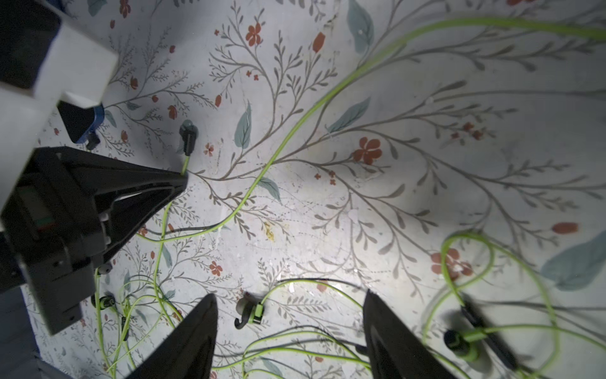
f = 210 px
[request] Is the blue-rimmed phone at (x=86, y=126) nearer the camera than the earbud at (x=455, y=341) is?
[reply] No.
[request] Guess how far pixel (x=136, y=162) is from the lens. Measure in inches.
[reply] 8.6 inches.
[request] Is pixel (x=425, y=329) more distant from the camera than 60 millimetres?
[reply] Yes.
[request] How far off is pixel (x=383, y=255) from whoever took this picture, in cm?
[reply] 13.4 centimetres.
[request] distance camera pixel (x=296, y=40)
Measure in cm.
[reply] 13.5 centimetres.
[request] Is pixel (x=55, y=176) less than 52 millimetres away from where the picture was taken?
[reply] No.
